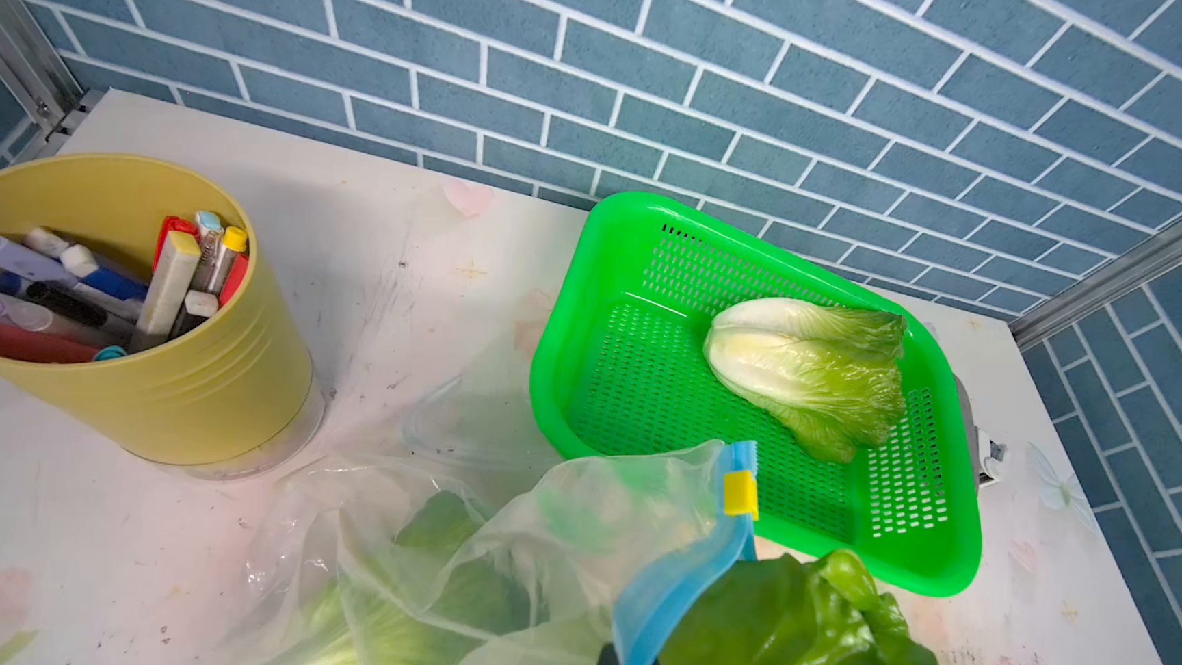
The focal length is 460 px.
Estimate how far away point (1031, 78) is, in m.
0.42
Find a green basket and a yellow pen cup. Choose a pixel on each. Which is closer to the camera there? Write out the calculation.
Green basket: pixel (630, 393), depth ~ 43.5 cm
Yellow pen cup: pixel (211, 404), depth ~ 23.8 cm
Comparison: 23.8 < 43.5
Closer: yellow pen cup
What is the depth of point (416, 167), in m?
0.48
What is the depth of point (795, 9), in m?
0.38
